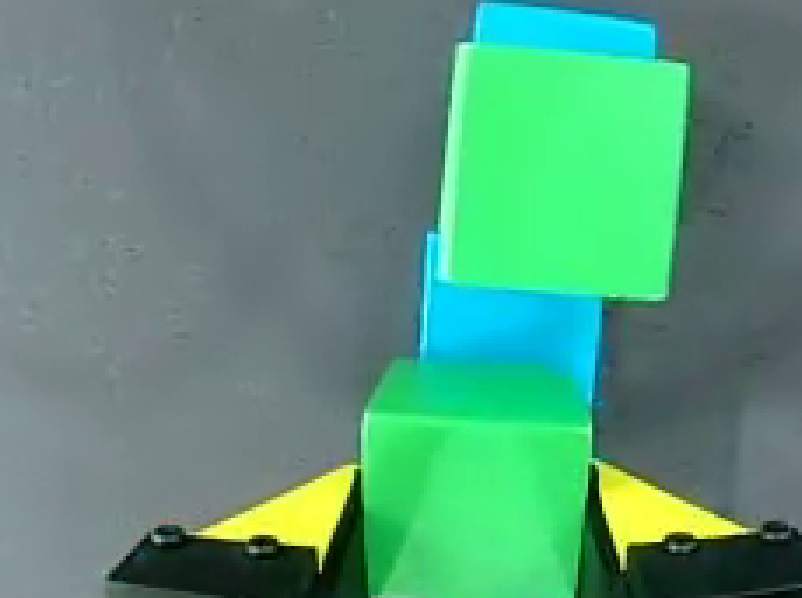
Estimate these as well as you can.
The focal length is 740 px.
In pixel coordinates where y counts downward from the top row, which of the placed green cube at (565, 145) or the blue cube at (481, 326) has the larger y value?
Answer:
the blue cube
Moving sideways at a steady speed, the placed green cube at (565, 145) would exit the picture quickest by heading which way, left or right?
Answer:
right
